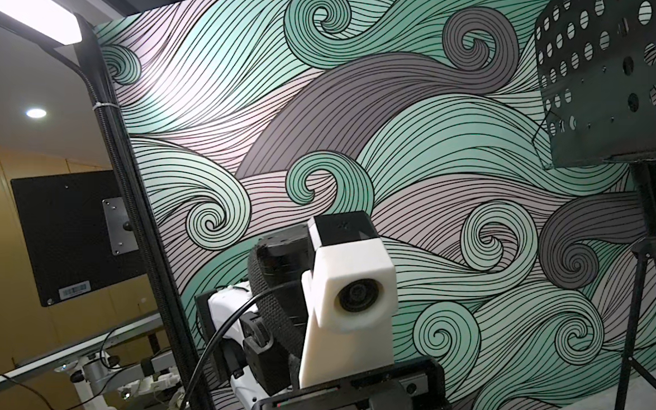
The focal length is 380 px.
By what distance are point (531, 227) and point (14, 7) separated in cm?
93.3

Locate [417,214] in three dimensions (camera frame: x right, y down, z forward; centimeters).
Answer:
(18.9, 1.9, 75.1)

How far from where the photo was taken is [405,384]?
18.1cm

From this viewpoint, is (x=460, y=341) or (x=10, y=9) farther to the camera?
(x=460, y=341)

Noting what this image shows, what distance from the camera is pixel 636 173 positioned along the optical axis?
2.000 feet

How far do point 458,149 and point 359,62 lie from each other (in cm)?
25.9

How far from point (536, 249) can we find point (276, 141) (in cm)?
57.4

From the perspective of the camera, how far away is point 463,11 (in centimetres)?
74.6

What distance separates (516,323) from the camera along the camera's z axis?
28.73 inches

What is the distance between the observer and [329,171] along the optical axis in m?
0.770

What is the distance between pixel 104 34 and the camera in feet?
2.663

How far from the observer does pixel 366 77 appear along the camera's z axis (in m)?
0.764

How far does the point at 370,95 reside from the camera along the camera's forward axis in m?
0.763

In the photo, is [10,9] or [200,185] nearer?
[10,9]

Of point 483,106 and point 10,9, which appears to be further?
point 483,106

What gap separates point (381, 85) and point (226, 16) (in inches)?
12.75

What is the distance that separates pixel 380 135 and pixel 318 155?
130 millimetres

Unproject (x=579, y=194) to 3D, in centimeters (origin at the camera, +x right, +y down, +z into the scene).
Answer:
(53.1, -2.1, 71.4)

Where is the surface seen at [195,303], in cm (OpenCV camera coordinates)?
(-25.1, 18.2, 79.6)

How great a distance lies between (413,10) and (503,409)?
2.616 feet

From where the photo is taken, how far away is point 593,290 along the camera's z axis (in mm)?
709
